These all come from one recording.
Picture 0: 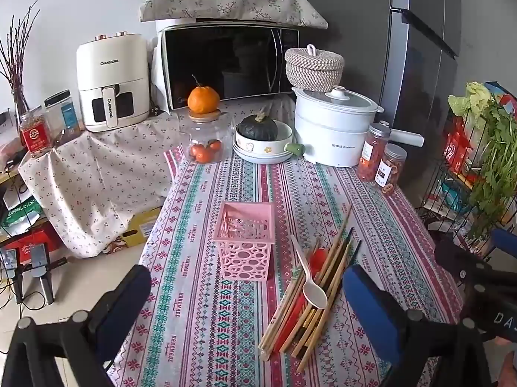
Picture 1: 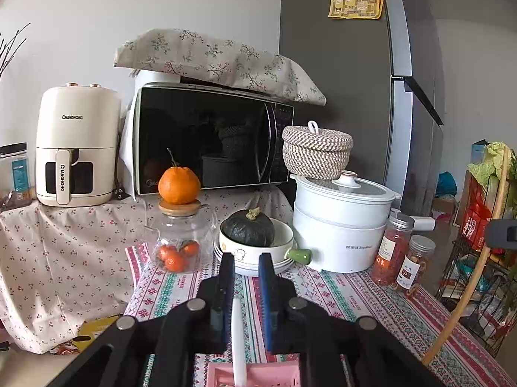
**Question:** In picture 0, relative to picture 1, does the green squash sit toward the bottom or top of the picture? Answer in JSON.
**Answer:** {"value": "top"}

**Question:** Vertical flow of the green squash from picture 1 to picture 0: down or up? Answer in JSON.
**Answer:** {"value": "up"}

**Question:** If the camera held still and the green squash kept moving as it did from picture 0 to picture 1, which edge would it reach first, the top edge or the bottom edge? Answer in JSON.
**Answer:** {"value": "the bottom edge"}

